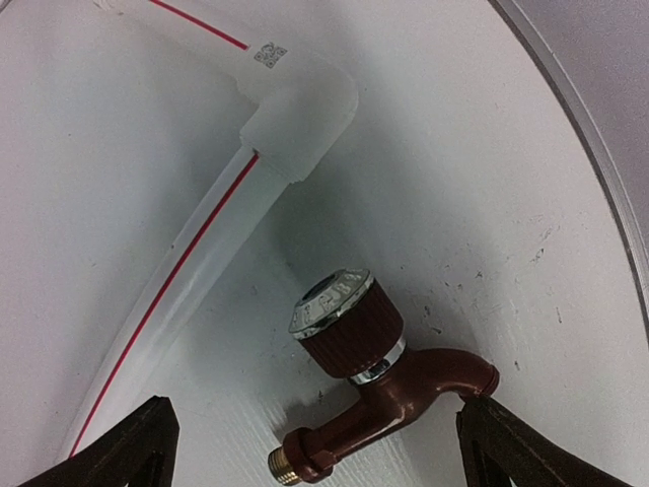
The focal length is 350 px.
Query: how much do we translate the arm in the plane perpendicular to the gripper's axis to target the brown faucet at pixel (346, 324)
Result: Right 0.8 centimetres, up 1.0 centimetres.
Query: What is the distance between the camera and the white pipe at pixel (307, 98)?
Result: Roughly 13.0 centimetres.
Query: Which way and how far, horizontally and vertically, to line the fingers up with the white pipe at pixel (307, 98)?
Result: Left 0.6 centimetres, up 8.1 centimetres.
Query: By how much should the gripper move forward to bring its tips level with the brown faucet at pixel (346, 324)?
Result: Roughly 3.2 centimetres.
